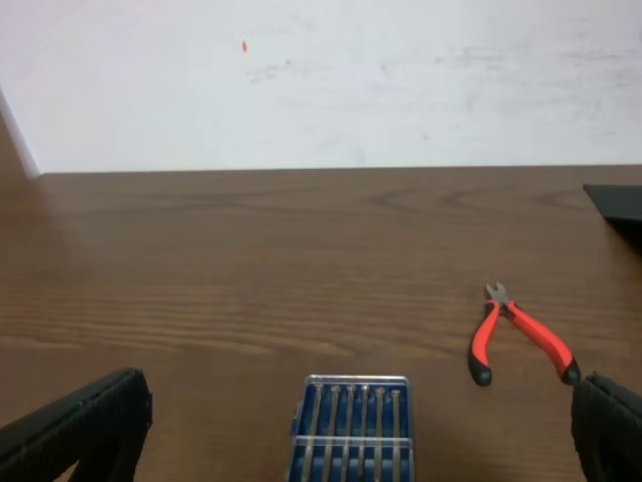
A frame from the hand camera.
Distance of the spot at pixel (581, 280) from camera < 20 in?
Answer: yes
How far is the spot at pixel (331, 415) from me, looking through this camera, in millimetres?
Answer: Approximately 270 mm.
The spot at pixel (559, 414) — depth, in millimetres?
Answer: 258 mm or so.
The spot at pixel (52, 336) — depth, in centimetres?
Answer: That's 38.3 cm.
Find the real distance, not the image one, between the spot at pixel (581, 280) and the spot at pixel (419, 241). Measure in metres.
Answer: Straight line: 0.156 m.
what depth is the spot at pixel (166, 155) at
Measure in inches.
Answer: About 26.3 in from the camera.
